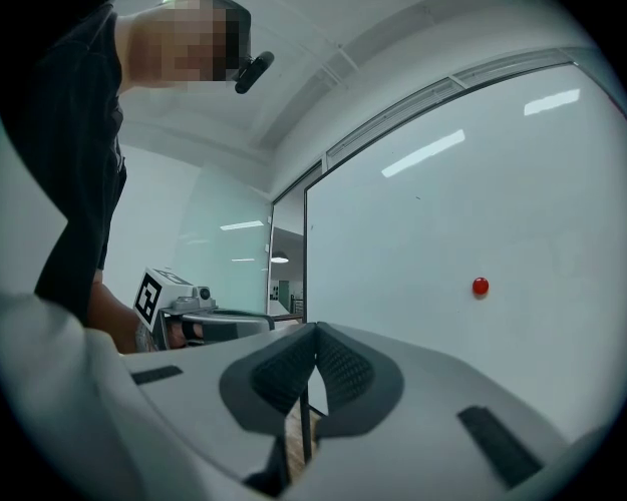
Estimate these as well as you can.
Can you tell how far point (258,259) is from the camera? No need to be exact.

That's 1.5 m.

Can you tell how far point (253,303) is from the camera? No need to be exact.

That's 1.4 m.

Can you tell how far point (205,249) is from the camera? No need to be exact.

That's 1.1 m.

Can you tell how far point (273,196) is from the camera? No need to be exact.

That's 1.7 m.

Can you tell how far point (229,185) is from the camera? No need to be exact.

That's 1.4 m.

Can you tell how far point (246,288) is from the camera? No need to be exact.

That's 1.4 m.

